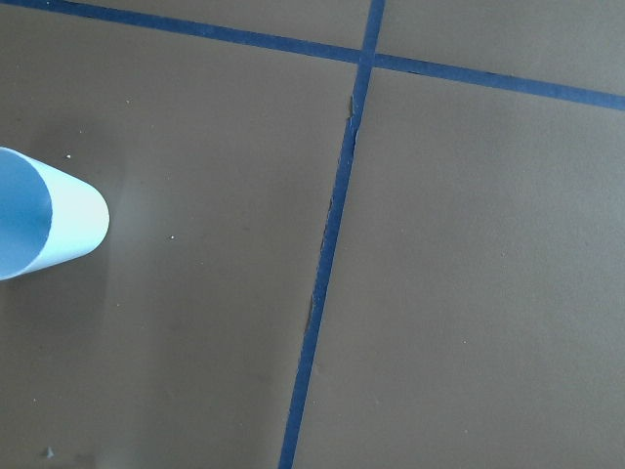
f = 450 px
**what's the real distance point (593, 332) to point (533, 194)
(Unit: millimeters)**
Approx. 107 millimeters.

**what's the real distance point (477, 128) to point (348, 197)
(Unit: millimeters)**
Approx. 105 millimeters.

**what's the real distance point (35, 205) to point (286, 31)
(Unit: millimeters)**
Approx. 224 millimeters.

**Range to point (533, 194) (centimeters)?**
Approx. 32.3 centimeters.

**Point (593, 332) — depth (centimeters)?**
Approx. 32.0 centimeters.

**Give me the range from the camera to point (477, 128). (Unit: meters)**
Approx. 0.325 meters.

